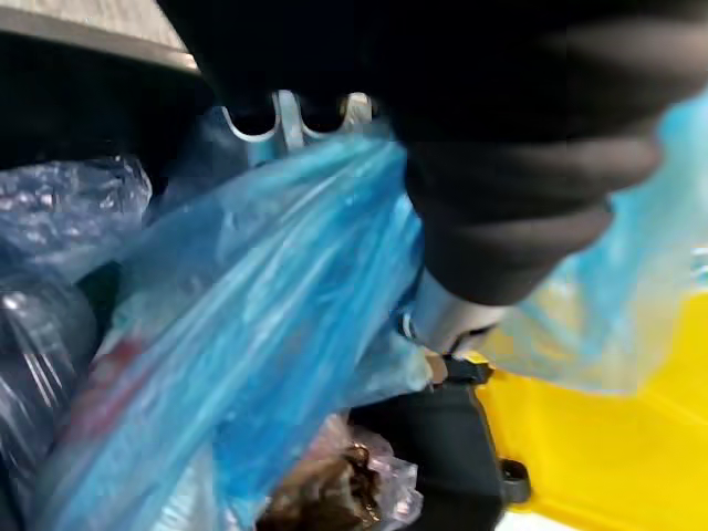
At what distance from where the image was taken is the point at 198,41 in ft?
0.223

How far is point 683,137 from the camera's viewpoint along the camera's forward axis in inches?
3.69

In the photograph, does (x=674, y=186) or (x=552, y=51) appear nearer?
(x=552, y=51)

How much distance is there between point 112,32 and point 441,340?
16.2cm

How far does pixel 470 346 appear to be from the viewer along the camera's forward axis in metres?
0.100

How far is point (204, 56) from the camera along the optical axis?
2.85 inches

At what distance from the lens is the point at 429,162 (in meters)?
0.061

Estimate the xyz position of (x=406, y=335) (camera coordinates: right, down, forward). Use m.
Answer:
(0.014, 0.021, 0.113)

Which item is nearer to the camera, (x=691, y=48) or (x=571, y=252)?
(x=691, y=48)

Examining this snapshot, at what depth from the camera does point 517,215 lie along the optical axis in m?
0.060

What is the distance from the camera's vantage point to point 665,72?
0.040 meters

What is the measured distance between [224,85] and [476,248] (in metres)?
0.070

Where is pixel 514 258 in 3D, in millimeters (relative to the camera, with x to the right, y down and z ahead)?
(30, -3, 66)

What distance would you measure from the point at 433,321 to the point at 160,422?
9.5 cm

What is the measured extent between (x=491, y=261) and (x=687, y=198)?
8.6 centimetres

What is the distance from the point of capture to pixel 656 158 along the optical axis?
0.054 metres

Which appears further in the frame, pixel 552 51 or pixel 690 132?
pixel 690 132

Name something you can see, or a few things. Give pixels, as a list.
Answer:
- blue bag (254, 321)
